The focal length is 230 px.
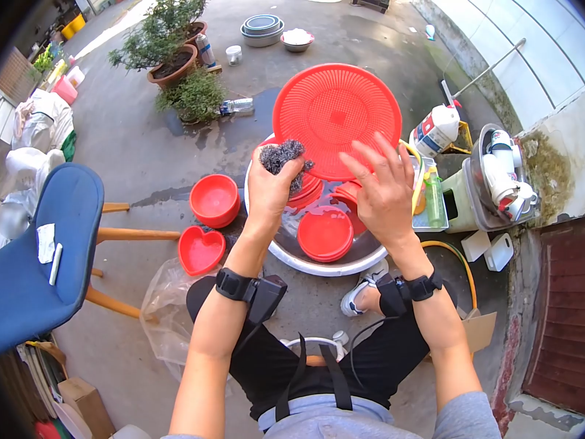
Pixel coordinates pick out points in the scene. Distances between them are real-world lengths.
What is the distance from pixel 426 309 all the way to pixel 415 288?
0.135 feet

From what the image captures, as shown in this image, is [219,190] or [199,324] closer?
[199,324]

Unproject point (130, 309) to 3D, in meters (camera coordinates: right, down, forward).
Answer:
(-0.742, 0.394, 0.763)

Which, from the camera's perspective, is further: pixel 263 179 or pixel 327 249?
pixel 327 249

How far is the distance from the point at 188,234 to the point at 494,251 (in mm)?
1302

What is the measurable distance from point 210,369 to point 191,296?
5.76 inches

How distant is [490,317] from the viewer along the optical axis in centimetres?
52.1

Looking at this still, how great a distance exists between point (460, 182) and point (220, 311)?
0.843m

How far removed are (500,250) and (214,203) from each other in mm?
1264

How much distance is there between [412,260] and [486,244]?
0.869 m

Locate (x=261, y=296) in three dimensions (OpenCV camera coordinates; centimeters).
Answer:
(-4.2, 10.1, 28.3)

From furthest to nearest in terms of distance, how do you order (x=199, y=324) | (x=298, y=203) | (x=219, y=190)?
(x=219, y=190) > (x=298, y=203) > (x=199, y=324)

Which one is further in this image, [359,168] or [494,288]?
[494,288]

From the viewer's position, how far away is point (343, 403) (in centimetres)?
32.6

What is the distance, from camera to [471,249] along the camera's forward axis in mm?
755

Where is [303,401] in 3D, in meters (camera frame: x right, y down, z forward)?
(0.016, 0.365, 0.344)

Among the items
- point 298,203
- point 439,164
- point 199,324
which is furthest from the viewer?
point 439,164

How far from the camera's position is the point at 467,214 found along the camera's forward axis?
64.0cm

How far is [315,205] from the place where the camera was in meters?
0.709

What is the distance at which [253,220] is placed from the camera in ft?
0.939

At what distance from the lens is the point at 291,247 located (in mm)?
847

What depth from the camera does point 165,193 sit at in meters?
0.854

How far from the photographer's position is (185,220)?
0.843m
